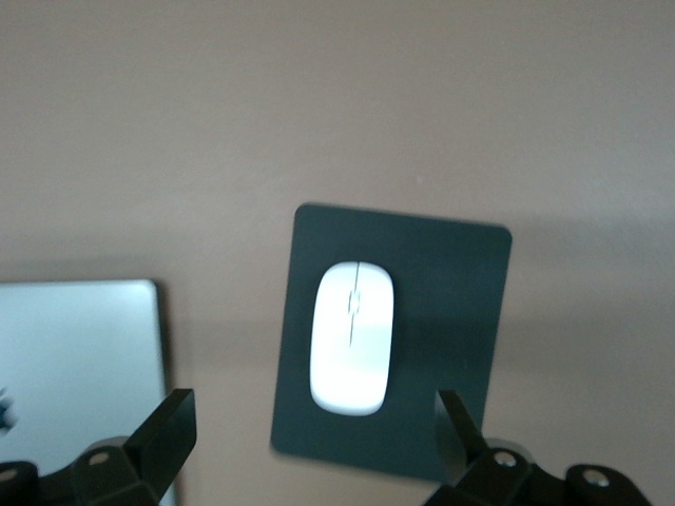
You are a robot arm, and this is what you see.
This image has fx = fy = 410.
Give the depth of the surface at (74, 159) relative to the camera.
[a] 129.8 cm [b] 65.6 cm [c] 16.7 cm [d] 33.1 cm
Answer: d
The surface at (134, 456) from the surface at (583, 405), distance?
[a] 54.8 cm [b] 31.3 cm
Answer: b
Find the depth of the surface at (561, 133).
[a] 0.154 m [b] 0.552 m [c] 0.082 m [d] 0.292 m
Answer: d
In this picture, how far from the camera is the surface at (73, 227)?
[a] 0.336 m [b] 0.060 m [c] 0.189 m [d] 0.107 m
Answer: a
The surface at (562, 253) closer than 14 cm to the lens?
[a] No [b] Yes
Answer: a
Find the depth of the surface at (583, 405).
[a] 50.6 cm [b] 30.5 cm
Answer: b
